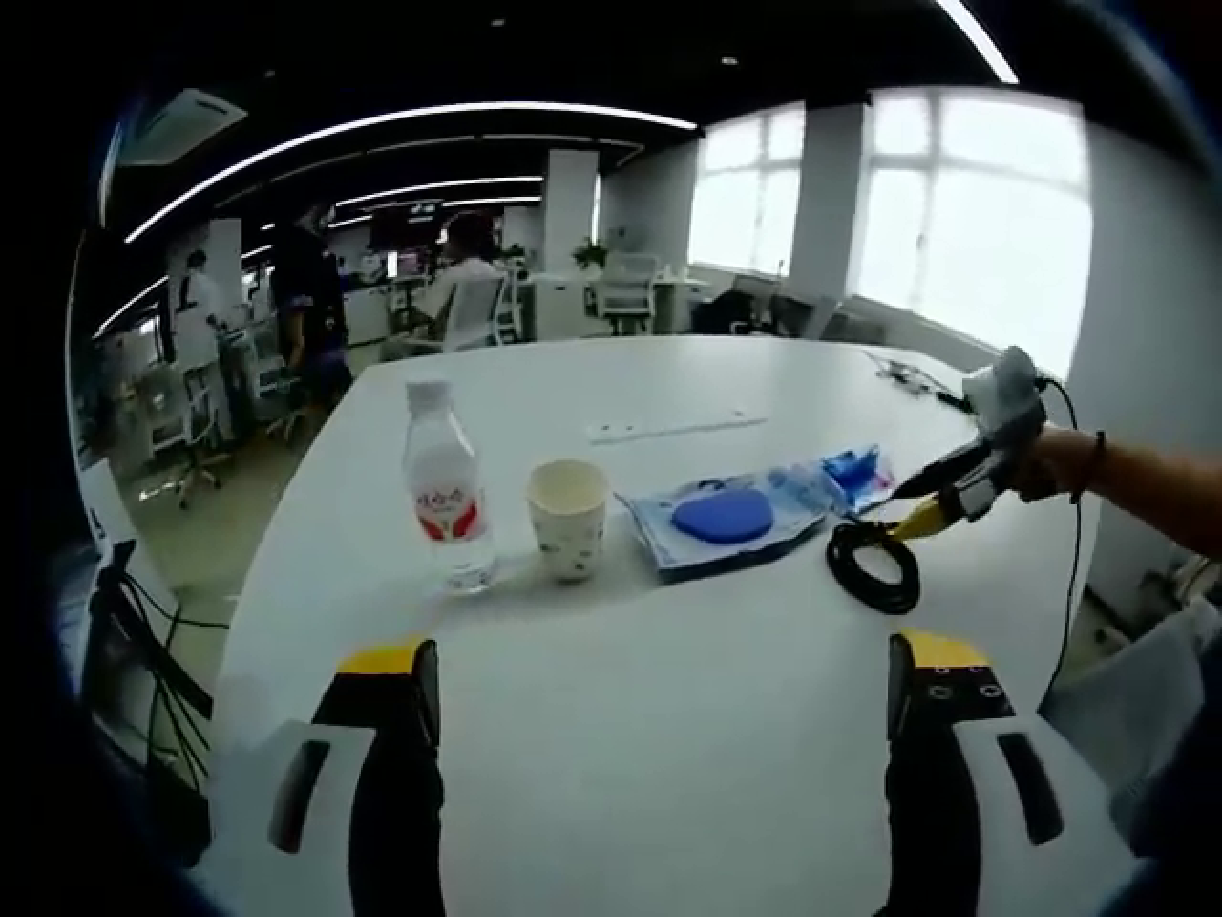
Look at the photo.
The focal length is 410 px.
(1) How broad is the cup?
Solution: 54 mm.
